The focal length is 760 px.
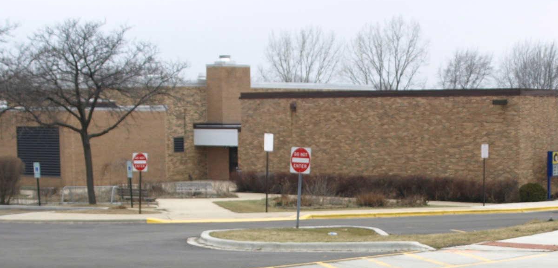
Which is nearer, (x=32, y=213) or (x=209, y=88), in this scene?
(x=32, y=213)

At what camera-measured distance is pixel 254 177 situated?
42.1m

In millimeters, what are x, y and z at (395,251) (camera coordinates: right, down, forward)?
(2397, 2424, 15347)

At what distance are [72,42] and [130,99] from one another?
6535 mm

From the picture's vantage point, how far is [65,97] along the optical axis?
35.7 meters

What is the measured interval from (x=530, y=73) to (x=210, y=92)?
38.6 meters

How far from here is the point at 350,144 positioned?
128ft

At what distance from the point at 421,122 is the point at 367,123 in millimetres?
2987

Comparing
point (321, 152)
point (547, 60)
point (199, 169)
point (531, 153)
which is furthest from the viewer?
point (547, 60)

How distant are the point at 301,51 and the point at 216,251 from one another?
60.1 m

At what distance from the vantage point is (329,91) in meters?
42.3

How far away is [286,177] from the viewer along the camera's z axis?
1591 inches

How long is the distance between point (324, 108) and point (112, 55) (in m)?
11.0

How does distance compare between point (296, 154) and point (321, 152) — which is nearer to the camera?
point (296, 154)

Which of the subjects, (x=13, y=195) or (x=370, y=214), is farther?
(x=13, y=195)

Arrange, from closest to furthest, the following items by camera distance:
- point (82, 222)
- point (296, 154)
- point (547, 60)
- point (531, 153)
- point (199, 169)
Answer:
point (296, 154) → point (82, 222) → point (531, 153) → point (199, 169) → point (547, 60)

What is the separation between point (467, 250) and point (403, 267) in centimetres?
254

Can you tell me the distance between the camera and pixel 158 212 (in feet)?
98.1

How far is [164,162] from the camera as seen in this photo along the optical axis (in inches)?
1949

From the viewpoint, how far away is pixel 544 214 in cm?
2724

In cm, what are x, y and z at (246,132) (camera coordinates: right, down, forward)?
(-175, -7, 4290)

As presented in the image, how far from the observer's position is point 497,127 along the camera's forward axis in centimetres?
3436

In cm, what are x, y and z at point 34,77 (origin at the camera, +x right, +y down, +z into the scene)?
(-1045, -243, 3505)
